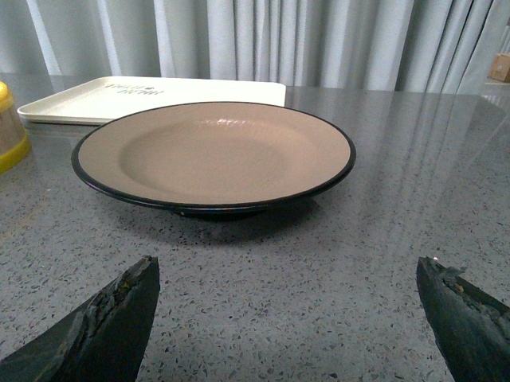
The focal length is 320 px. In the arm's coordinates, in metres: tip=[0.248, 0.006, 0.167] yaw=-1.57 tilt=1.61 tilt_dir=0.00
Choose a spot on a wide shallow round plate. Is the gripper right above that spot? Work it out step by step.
Wide shallow round plate: pixel (208, 157)
Spot straight below the gripper: below the picture
Error right in the picture: about -0.054 m
Error up in the picture: about 0.212 m
Picture right, in the arm's axes = (cos(yaw), sin(yaw)) = (cos(-1.57), sin(-1.57)) = (0.001, -1.000)
Picture up, in the arm's axes = (-sin(yaw), cos(yaw)) = (1.000, 0.001)
Move = error right * picture right + error up * picture up = -0.054 * (0.001, -1.000) + 0.212 * (1.000, 0.001) = (0.212, 0.054) m
Target = tip + move = (0.248, 0.006) + (0.212, 0.054) = (0.460, 0.060) m
Distance to move = sqrt(0.212^2 + 0.054^2) = 0.219 m
Lined up (within 0.02 m)? 0.219 >= 0.02, so no
